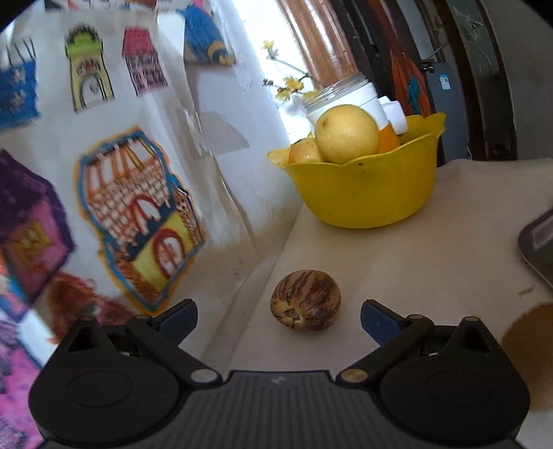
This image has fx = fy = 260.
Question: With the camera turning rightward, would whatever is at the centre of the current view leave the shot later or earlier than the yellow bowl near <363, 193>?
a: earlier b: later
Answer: a: earlier

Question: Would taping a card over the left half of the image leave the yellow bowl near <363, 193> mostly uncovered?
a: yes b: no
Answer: a: yes

